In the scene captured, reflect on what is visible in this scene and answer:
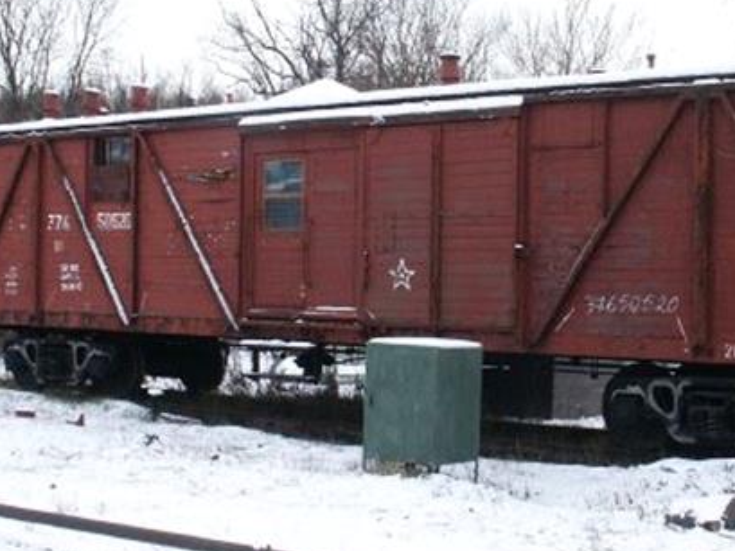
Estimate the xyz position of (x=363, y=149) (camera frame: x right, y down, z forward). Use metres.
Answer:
(-0.03, -1.37, 13.44)

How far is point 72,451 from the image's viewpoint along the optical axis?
11.9 metres

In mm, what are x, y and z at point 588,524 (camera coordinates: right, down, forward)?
(1479, 1674, 8083)

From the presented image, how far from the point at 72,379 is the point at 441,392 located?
338 inches

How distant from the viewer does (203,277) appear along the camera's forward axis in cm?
1519

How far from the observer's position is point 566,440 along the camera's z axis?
12.3 meters

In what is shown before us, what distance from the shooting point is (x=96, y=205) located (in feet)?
54.9

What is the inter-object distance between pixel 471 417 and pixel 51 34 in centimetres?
4490

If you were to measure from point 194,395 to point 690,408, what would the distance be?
26.9ft

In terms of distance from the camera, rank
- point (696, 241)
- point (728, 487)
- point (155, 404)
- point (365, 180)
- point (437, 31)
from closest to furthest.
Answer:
1. point (728, 487)
2. point (696, 241)
3. point (365, 180)
4. point (155, 404)
5. point (437, 31)

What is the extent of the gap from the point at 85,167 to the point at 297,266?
4270mm

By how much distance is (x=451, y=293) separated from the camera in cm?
1274

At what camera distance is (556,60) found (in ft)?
121

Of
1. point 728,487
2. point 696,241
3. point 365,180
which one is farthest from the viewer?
point 365,180

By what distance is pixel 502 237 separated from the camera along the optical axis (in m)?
12.3

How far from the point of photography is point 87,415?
15.0m

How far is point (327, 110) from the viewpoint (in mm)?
13828

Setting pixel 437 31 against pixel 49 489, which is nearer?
pixel 49 489

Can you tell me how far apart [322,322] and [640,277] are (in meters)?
3.99

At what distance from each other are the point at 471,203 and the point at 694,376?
2.94m

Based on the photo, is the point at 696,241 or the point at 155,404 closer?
the point at 696,241

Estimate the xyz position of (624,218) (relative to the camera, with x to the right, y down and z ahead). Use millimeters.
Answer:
(2428, -547, 11463)

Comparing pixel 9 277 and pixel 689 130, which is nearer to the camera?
pixel 689 130
